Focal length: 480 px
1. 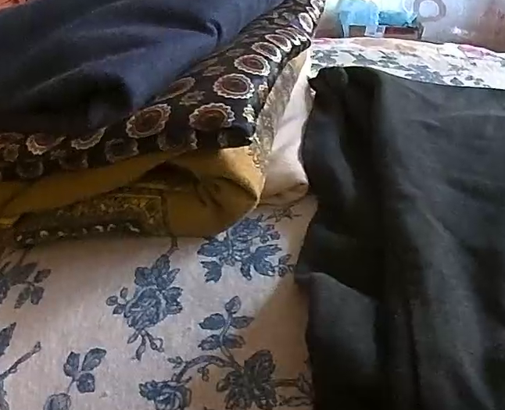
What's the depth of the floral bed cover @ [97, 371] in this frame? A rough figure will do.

It's 146 mm away.

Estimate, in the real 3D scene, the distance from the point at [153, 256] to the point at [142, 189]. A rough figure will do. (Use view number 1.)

Around 27 mm.

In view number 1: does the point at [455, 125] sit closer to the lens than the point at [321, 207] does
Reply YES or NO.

NO

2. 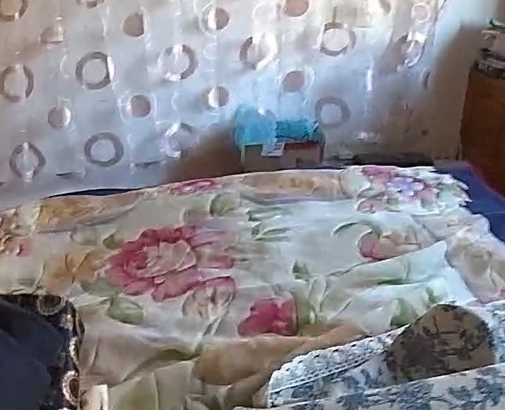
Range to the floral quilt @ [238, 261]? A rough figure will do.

Looks like 914 mm.

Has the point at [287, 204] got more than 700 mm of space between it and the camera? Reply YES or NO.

YES

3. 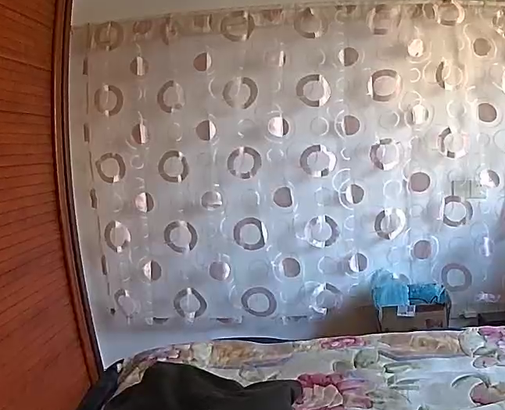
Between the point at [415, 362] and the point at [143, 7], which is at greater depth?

The point at [143, 7] is further away.

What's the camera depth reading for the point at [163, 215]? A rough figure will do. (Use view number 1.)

About 193 mm.

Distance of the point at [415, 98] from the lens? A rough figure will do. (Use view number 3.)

Depth: 2000 mm.

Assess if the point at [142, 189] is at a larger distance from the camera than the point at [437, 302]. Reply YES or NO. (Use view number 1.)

YES

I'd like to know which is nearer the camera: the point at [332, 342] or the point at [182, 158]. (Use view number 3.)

Looks like the point at [332, 342].

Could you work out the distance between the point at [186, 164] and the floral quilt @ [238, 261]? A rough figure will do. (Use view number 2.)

Approximately 1068 mm.

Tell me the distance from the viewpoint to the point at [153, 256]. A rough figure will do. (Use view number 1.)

192 mm.

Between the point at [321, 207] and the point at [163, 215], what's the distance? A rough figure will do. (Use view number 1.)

Estimated: 64 mm.

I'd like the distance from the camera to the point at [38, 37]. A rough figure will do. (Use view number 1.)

The depth is 186 mm.

